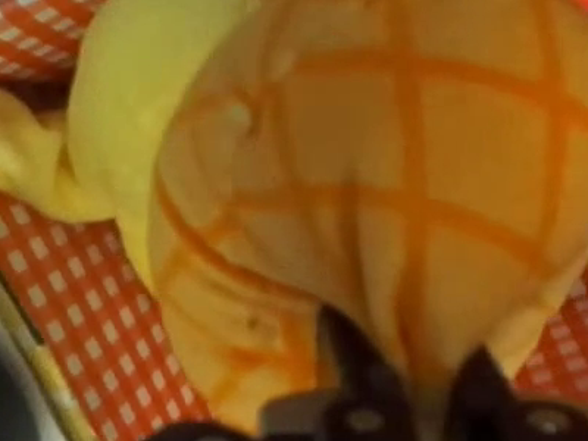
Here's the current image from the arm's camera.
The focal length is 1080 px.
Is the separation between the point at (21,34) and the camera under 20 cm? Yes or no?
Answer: no
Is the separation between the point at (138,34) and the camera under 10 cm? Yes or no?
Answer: no
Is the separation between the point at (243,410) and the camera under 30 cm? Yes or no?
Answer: yes
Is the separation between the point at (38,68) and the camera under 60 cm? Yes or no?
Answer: yes
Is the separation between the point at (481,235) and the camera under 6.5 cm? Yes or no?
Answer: no
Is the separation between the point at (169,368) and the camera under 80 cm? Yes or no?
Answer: yes
